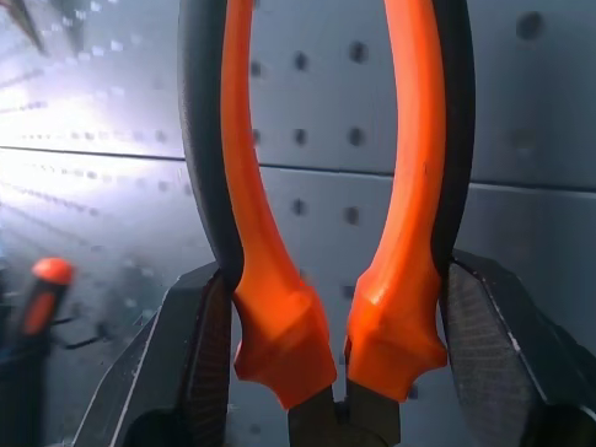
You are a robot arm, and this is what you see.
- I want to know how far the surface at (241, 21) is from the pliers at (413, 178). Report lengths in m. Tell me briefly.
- Measured in 3D, the distance from the surface at (241, 21) to the pliers at (413, 178) is 0.038 m.
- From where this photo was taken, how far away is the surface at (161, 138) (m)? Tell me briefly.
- The surface at (161, 138) is at a depth of 0.229 m.
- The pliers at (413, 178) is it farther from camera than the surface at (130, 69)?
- No
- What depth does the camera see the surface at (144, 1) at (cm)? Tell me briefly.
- Measured from the camera, the surface at (144, 1) is 22.6 cm away.
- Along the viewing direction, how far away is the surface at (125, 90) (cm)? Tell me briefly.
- From the lens, the surface at (125, 90) is about 25.1 cm away.
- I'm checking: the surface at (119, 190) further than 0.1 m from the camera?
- Yes
